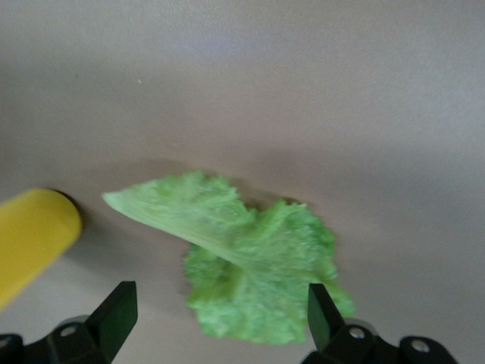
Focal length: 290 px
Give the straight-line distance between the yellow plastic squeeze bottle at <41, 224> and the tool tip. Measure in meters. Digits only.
0.117
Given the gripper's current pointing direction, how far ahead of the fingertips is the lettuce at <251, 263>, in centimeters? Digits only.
1.9
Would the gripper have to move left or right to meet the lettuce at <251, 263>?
right
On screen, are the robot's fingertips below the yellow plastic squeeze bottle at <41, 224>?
yes
